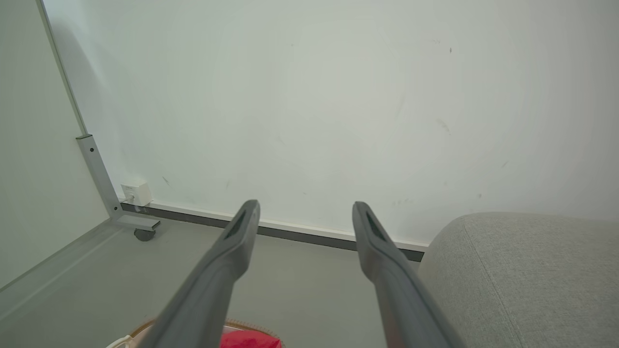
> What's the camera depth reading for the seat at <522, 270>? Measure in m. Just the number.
0.279
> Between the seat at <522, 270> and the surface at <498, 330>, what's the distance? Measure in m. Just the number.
0.085
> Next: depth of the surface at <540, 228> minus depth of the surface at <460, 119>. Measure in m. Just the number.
-0.204
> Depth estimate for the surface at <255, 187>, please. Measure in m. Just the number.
0.782
